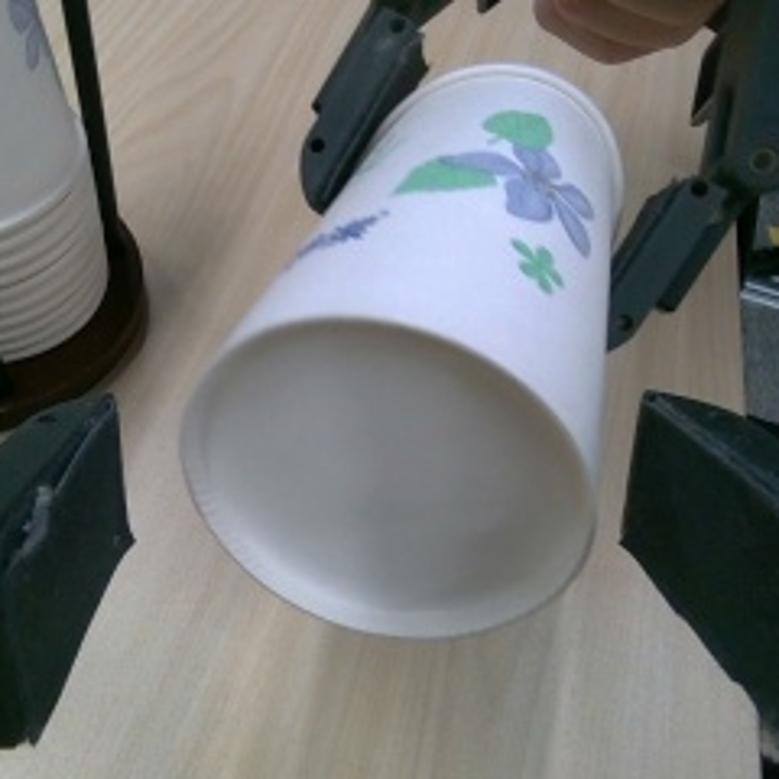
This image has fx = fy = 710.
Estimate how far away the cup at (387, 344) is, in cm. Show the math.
Physical span ≈ 4.6 cm
Endpoints: (236, 332), (601, 363)
Span in pixels = √((601 - 236)² + (363 - 332)²) = 366 px
Distance = focal length · physical span / span in pixels = 710 · 4.6 / 366 = 8.9 cm
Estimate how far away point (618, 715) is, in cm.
18.4
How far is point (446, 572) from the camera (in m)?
0.10
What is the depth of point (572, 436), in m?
0.08
